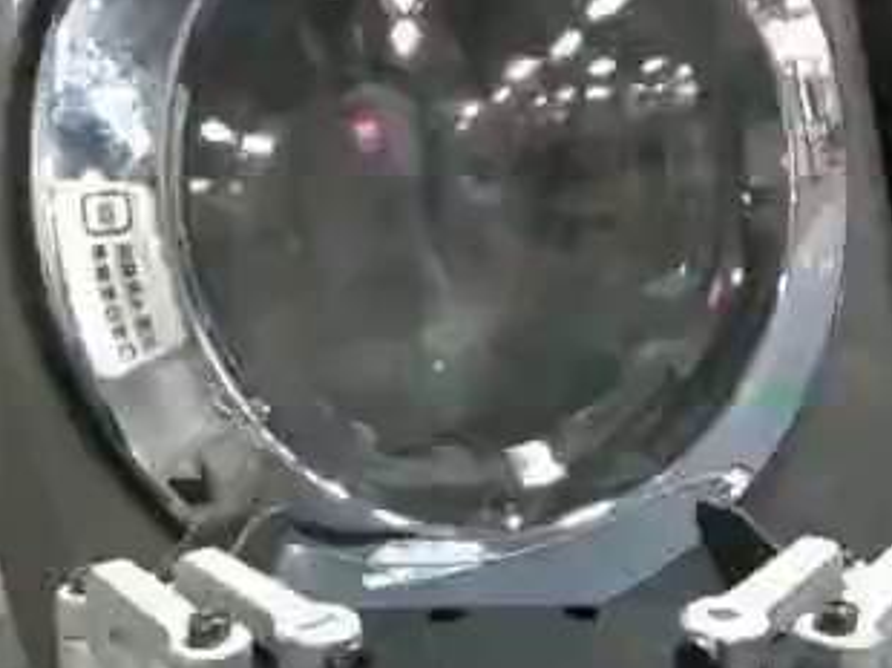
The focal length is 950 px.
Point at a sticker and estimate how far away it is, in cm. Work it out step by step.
Pixel: (125, 312)
Opposite edges: (95, 183), (138, 365)
Span in the image = √((138 − 95)² + (365 − 183)²) = 187 px
True span ≈ 10.3 cm
Depth = focal length × true span ÷ span in the image = 950 × 10.3 ÷ 187 = 52.3 cm
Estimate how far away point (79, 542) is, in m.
0.554
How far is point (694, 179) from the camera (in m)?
0.682
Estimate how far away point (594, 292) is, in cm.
67.8
